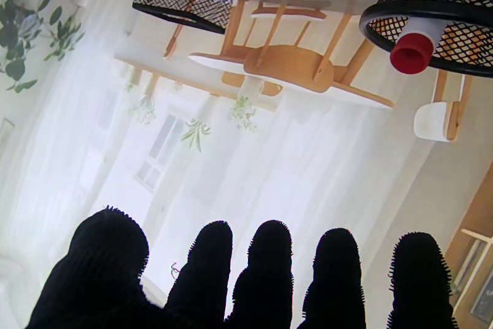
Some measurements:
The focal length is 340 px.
[request] In this image, is the red cap located at (414, 47) narrower than 3 centimetres? Yes or no?
[reply] Yes.
[request] depth from camera for the red cap located at (414, 47)
Give it in cm. Just the number.
[reply] 12.4
